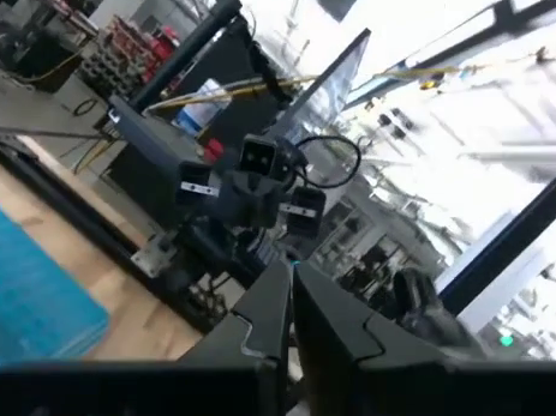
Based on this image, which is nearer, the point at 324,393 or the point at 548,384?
the point at 548,384

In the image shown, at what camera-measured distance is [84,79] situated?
154.08 inches

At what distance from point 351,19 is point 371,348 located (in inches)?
177.26

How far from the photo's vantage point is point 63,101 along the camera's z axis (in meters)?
3.966

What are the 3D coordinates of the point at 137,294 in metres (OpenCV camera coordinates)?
(-0.220, 0.135, 0.593)

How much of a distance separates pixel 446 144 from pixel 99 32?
3.751 m

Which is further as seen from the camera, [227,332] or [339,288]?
[339,288]

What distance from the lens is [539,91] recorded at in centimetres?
341.1

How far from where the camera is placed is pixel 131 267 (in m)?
0.620

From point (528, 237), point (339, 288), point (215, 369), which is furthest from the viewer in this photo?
point (528, 237)

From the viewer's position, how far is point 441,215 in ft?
13.479

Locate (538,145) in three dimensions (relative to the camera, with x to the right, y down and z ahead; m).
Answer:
(2.376, -0.570, 3.672)

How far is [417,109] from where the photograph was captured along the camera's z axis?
4235 mm

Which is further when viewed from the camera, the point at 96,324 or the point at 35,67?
the point at 35,67

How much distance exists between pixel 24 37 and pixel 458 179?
447.8 cm

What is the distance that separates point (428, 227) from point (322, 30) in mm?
2370

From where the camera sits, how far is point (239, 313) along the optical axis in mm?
74

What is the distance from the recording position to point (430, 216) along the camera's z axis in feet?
13.582

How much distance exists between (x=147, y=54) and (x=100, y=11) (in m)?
0.668

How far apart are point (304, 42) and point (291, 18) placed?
1.009ft

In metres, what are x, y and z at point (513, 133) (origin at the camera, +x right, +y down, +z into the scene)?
(2.196, -0.696, 3.750)

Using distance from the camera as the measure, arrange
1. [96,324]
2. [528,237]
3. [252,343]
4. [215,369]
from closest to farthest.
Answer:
1. [215,369]
2. [252,343]
3. [96,324]
4. [528,237]

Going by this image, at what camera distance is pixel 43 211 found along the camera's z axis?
0.583 meters
